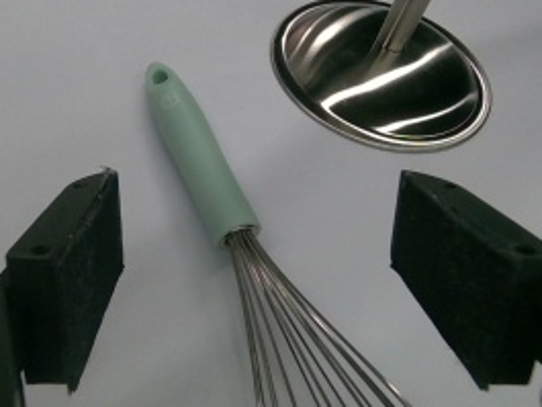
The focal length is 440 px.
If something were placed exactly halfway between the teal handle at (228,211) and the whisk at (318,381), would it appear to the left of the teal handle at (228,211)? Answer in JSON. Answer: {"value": "no"}
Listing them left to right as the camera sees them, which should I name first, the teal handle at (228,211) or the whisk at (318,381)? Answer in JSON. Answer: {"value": "the teal handle"}
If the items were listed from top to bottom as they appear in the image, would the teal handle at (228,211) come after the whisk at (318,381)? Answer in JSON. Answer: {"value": "no"}
